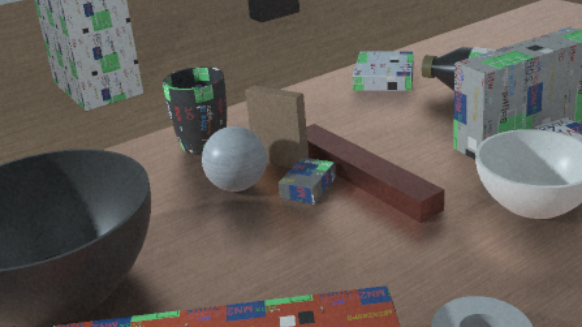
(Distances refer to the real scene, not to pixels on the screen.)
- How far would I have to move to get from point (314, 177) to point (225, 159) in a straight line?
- 90 mm
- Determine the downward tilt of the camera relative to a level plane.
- 29 degrees
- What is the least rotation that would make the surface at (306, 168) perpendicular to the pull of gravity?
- 0 degrees
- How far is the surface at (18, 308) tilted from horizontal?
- 69 degrees
